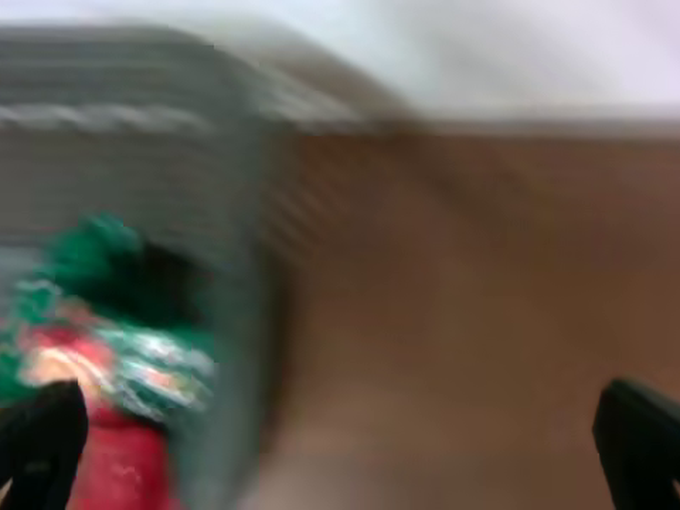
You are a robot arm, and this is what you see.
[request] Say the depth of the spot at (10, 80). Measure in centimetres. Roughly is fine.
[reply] About 50 centimetres.
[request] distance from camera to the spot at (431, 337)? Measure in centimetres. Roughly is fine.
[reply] About 44 centimetres.
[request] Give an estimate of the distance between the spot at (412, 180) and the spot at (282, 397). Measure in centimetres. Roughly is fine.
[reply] About 26 centimetres.
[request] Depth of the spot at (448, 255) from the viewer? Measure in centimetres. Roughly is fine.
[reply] About 47 centimetres.
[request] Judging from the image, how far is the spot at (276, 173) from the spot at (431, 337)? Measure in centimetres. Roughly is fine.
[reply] About 24 centimetres.
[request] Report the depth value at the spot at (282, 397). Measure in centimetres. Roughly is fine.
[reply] About 43 centimetres.
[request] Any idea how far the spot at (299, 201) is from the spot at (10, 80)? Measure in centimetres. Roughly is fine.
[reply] About 34 centimetres.
